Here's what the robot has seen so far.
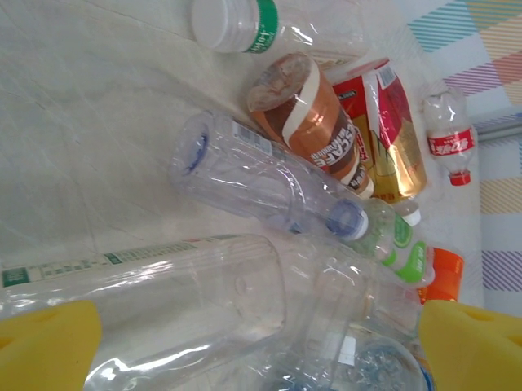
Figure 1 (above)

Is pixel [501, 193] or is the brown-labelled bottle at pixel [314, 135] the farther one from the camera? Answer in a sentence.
Pixel [501, 193] is the farther one.

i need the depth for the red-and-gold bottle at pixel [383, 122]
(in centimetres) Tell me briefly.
Around 29.8 cm.

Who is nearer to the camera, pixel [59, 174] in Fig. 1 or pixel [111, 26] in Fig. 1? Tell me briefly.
Looks like pixel [59, 174] in Fig. 1.

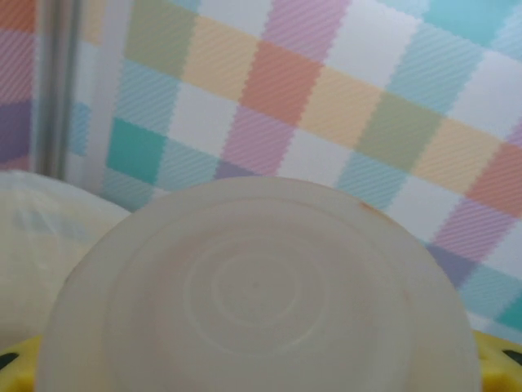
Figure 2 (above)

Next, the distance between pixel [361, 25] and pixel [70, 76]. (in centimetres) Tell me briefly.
40.3 cm

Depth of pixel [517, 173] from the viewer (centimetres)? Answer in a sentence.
The depth is 43.6 cm.

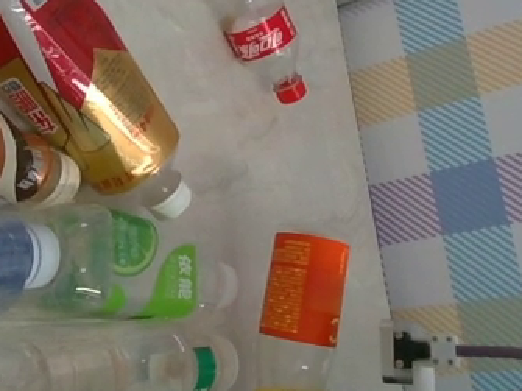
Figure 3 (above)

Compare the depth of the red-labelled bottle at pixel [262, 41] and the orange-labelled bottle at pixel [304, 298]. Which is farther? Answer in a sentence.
The red-labelled bottle, it's more distant.

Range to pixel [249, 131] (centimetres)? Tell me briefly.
About 59.0 cm from the camera.

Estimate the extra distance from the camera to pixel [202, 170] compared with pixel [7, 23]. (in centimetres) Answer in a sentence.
I'd say 21.5 cm.

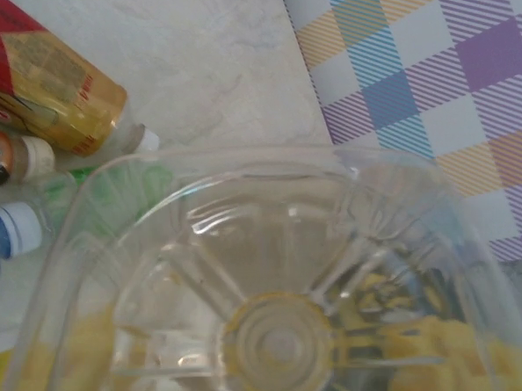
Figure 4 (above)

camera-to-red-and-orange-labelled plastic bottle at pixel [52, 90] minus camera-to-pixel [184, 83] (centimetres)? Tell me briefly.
-18.9 cm.

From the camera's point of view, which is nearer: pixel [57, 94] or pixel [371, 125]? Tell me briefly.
pixel [57, 94]

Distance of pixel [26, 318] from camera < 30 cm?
yes

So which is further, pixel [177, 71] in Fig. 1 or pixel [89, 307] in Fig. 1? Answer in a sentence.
Pixel [177, 71] in Fig. 1 is further away.

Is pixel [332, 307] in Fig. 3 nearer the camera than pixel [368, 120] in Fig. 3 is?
yes

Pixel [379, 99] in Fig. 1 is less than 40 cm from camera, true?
yes

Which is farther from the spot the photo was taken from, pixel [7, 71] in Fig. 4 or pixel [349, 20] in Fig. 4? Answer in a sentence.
Pixel [349, 20] in Fig. 4 is the farther one.

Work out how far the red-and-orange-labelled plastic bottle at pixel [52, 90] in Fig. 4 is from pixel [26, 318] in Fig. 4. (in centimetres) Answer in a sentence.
My estimate is 14.9 cm.

